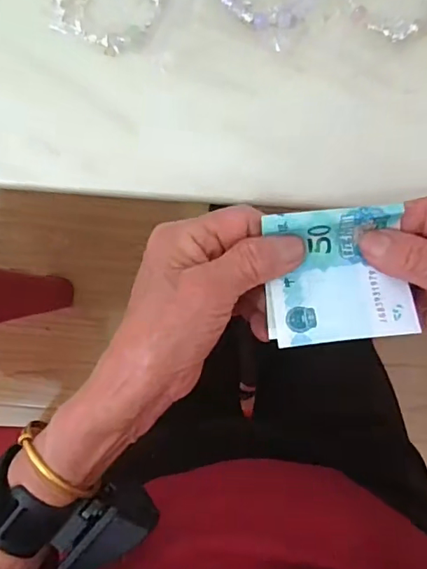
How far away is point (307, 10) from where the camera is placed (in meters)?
0.32

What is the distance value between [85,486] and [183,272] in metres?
0.13

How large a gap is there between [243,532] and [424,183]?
0.782ft

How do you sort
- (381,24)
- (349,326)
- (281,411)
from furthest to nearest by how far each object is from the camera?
(281,411) → (381,24) → (349,326)

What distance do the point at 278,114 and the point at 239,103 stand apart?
25 millimetres

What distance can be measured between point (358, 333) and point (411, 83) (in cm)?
16.9

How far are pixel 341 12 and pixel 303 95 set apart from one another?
0.06 meters

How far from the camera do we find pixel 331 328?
0.830ft

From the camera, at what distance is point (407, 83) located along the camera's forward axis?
0.32m

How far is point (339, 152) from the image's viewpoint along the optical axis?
1.036ft

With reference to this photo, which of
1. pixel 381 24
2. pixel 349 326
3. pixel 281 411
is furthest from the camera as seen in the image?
pixel 281 411

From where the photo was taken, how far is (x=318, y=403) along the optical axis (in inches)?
20.18

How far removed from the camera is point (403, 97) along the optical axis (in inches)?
12.38

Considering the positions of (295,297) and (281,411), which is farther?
(281,411)

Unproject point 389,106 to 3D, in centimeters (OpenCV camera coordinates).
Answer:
(10.8, -10.9, 31.4)

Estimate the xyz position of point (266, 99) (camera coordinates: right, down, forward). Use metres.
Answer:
(0.033, -0.114, 0.316)

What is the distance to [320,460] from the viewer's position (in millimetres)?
499

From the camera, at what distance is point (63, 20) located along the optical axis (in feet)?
1.04

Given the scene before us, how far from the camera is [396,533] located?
358mm

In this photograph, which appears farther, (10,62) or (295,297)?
(10,62)

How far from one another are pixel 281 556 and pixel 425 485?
0.25m

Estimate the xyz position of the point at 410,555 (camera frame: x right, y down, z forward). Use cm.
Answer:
(12.9, 17.7, 33.7)

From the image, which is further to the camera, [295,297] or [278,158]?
[278,158]
